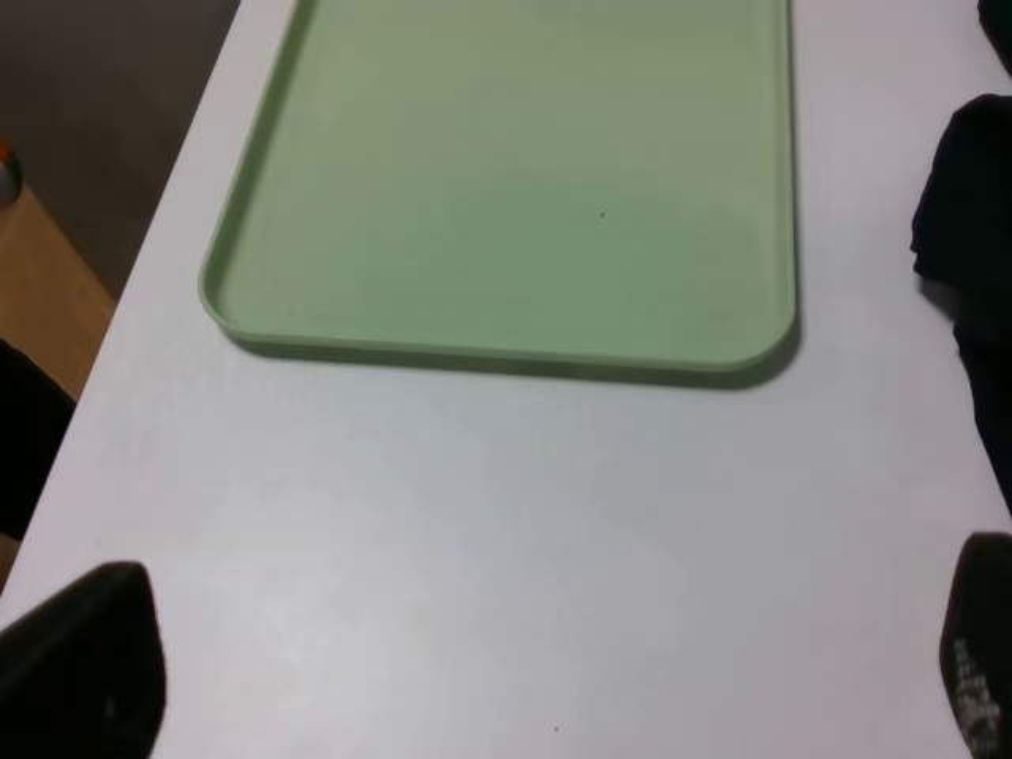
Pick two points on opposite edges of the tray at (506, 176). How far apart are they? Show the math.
Actual span: about 25.5 cm
Edge pixels: (230, 192), (792, 192)
Apparent span = 792 - 230 = 562 px
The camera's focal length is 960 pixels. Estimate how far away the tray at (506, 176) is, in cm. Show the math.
Distance from the camera = focal length * actual span / apparent span = 960 * 25.5 / 562 = 43.6 cm
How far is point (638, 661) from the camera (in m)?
0.339
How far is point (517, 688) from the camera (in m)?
0.335
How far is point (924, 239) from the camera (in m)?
0.393
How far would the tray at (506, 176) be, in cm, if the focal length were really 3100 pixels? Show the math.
Distance from the camera = focal length * actual span / apparent span = 3100 * 25.5 / 562 = 140.7 cm
